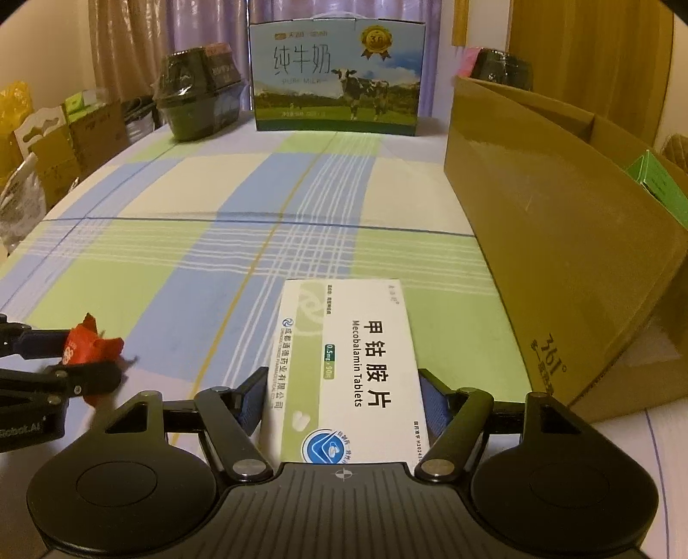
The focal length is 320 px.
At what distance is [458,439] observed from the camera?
0.068 metres

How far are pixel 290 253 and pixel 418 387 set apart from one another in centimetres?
16.5

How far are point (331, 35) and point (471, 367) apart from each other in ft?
1.578

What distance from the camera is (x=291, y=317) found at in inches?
6.10

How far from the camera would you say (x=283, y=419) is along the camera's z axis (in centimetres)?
11.5

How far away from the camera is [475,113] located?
0.241m

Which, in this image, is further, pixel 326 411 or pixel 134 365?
pixel 134 365

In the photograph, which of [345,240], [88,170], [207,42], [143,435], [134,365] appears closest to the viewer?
[143,435]

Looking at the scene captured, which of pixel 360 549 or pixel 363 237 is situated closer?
pixel 360 549

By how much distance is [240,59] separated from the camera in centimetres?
108.7

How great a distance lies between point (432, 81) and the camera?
1.124 m

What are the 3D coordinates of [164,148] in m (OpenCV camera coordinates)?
(-0.323, -0.271, 0.472)

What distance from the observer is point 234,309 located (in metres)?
0.210

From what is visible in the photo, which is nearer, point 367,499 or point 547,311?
point 367,499

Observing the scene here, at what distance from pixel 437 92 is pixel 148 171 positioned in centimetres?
118.8

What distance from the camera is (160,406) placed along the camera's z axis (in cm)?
7.5

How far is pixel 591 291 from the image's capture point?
0.111m

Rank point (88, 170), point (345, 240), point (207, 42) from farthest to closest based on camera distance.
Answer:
point (207, 42) > point (88, 170) > point (345, 240)

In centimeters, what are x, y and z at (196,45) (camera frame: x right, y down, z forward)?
(-67.7, -117.0, 103.3)

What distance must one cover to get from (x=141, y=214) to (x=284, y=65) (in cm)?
31.9

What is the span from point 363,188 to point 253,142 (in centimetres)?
23.8

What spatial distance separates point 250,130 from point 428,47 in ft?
3.432

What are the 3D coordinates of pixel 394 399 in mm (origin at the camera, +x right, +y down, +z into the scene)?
(20, 40, 121)
